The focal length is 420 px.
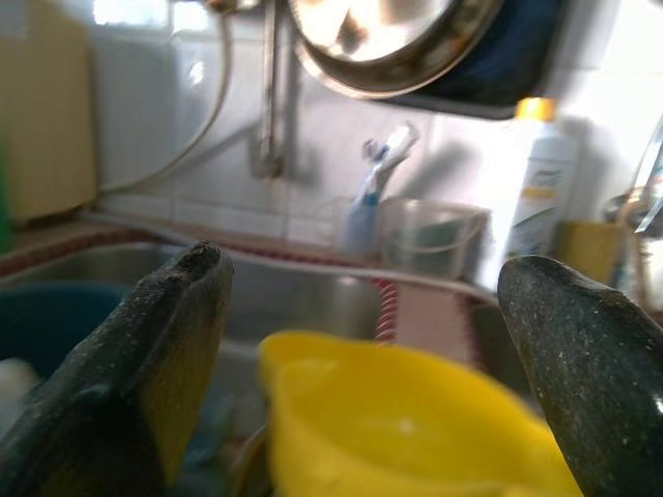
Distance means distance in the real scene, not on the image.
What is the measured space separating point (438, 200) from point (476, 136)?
0.10 metres

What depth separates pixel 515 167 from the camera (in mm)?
467

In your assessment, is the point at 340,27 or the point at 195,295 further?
the point at 340,27

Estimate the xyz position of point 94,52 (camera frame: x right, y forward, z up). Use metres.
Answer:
(-0.353, 0.621, 0.286)

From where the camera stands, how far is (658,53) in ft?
1.62

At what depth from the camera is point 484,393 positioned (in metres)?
0.20

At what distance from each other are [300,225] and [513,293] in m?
0.55

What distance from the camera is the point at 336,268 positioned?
1.757 feet

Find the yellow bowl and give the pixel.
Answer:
[403,425]

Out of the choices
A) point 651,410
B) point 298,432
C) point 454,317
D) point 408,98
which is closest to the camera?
point 651,410

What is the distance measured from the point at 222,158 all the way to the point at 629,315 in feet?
2.01

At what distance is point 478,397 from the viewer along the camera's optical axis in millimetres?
202

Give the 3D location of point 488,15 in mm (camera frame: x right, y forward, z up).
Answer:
(173, 457, 252)

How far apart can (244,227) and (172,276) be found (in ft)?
1.91

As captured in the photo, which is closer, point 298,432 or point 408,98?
point 298,432

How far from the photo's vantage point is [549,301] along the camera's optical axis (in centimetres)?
8.0

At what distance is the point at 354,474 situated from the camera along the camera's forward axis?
0.13 m

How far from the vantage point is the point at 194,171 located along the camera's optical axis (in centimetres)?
63.7
